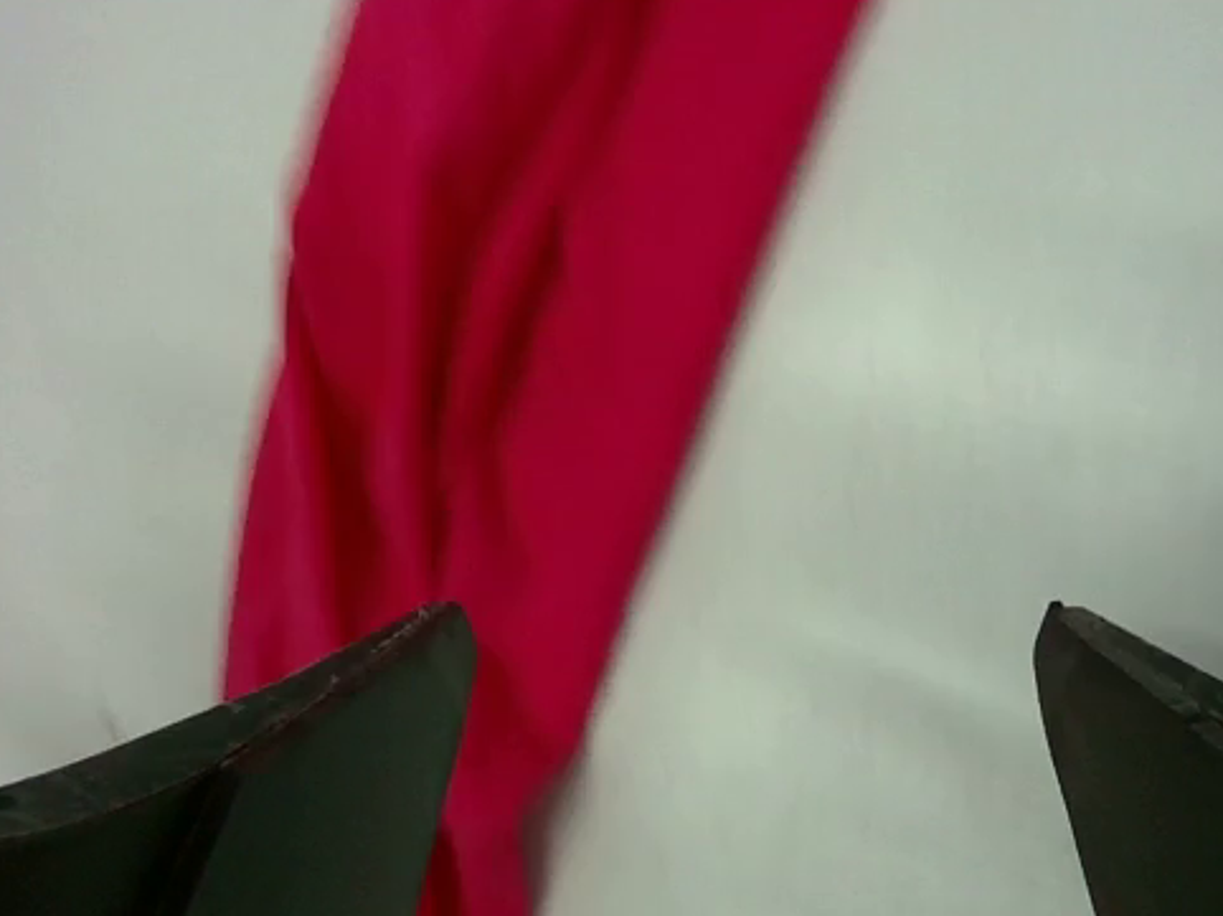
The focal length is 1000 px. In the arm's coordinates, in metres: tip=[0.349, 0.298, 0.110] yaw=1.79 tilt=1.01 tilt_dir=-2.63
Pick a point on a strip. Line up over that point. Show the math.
Strip: pixel (518, 364)
Spot straight below the gripper: (933, 606)
Offset right in the image ≈ -0.117 m
Offset up in the image ≈ 0.068 m
Image right, in the arm's axes = (cos(yaw), sin(yaw)) = (cos(1.79), sin(1.79)) = (-0.217, 0.976)
Image up, in the arm's axes = (-sin(yaw), cos(yaw)) = (-0.976, -0.217)
Move = offset right × image right + offset up × image up = -0.117 × (-0.217, 0.976) + 0.068 × (-0.976, -0.217) = (-0.041, -0.129) m
Target = tip + move = (0.349, 0.298) + (-0.041, -0.129) = (0.308, 0.169) m
Distance to move = √((-0.041)² + (-0.129)²) = 0.135 m
Lined up to begin with (within 0.02 m)? 0.135 ≥ 0.02, so no
